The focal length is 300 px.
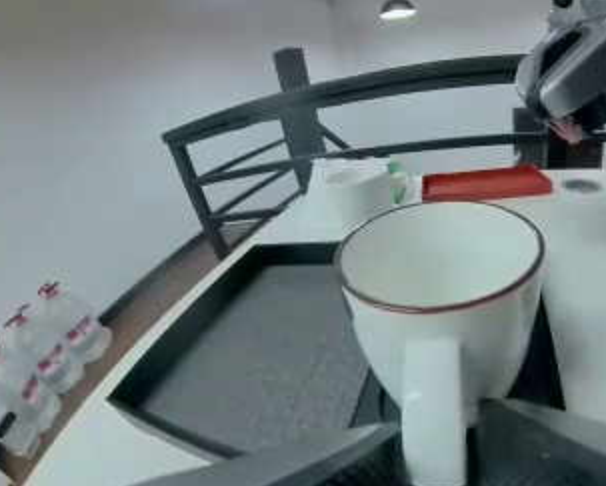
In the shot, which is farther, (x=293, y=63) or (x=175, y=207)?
(x=175, y=207)

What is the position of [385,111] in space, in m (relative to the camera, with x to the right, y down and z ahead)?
(1.180, -2.133, 4.567)

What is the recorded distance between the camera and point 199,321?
0.997ft

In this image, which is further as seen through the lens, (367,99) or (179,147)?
(179,147)

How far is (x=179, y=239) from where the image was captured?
293.9 centimetres

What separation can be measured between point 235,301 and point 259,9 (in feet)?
13.914

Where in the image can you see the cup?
[443, 287]

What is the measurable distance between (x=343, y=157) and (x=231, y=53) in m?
2.979

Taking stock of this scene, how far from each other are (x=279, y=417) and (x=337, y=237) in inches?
10.82

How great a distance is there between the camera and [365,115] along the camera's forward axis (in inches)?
187.39

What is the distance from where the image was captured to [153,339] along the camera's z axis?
0.340 metres

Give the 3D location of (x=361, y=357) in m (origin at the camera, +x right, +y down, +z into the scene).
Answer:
(0.036, 0.079, 0.202)

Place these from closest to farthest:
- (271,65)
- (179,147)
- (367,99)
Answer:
(367,99) → (179,147) → (271,65)

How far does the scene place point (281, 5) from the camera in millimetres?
3666

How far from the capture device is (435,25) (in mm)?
3925

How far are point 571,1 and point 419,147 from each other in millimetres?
740

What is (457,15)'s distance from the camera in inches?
144.62

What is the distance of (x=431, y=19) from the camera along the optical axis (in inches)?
154.07
